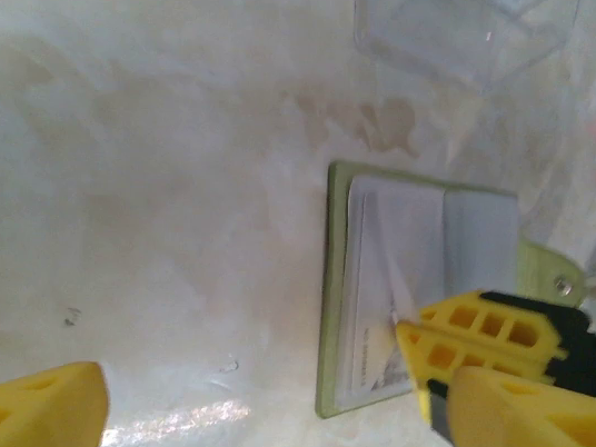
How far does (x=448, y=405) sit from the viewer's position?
9.6 cm

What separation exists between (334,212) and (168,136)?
2.96 inches

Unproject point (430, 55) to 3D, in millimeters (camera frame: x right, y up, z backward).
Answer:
(67, 85, -223)

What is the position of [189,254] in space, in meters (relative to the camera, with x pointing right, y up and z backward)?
(-0.035, -0.010, -0.140)

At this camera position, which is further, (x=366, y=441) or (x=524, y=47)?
(x=524, y=47)

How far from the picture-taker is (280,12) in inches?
6.40

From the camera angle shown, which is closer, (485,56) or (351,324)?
(351,324)

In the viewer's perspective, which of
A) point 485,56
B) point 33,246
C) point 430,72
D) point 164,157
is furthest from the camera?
point 485,56

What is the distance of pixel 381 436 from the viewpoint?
0.674ft

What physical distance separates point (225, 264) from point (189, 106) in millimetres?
53

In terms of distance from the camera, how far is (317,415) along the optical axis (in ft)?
0.58

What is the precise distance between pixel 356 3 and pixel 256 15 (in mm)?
54

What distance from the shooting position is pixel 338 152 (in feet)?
0.60

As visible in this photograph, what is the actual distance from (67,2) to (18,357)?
0.314ft

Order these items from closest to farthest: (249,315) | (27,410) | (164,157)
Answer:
(27,410) < (164,157) < (249,315)

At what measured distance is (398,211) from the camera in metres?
0.21

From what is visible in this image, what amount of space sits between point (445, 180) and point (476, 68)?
7.1cm

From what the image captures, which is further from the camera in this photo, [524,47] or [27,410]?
[524,47]

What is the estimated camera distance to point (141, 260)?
5.12 inches

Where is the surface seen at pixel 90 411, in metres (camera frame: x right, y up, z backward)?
(-0.041, -0.037, -0.084)

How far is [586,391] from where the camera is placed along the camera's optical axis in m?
0.14

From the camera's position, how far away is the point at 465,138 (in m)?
0.25

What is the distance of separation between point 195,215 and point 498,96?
0.21m
